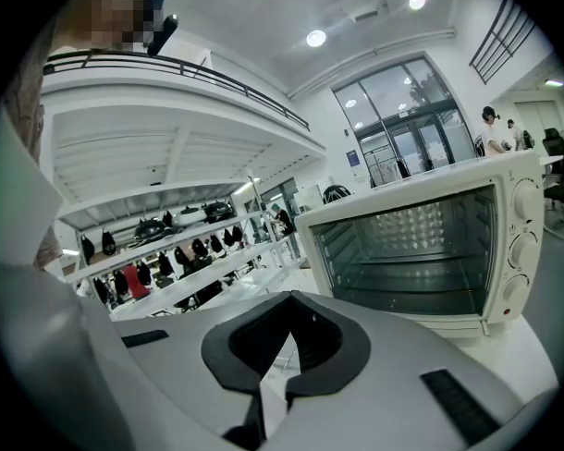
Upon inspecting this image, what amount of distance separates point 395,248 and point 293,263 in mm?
2845

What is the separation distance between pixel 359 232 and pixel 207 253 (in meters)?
1.663

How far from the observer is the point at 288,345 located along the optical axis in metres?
0.267

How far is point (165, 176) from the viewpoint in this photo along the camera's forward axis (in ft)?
6.835

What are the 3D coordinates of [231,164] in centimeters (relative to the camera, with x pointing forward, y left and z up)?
(309.6, 120.9, 145.7)

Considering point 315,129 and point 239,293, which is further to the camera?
point 315,129

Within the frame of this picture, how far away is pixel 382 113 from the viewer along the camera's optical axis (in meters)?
2.644

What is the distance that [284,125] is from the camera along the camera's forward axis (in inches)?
90.71

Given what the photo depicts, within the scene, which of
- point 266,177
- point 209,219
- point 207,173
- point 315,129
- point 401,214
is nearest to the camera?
point 401,214

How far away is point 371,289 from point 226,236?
185.3cm

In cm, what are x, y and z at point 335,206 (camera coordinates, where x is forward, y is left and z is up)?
(23.1, -9.2, 3.3)

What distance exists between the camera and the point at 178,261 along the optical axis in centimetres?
131.9

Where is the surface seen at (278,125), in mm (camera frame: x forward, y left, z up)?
(2213, 81, 1810)

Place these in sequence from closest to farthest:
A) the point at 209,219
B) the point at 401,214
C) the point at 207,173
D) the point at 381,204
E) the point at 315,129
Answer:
the point at 381,204
the point at 401,214
the point at 209,219
the point at 207,173
the point at 315,129

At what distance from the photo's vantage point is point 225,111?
1.388m

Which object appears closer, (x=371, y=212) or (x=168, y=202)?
(x=371, y=212)

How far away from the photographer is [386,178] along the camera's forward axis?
9.759 feet

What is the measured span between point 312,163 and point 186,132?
11.728ft

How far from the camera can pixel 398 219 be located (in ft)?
1.089

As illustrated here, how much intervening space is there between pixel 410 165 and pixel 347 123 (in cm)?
207.6

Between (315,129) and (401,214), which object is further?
(315,129)

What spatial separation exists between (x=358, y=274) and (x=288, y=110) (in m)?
4.077

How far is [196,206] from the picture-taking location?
162.3cm
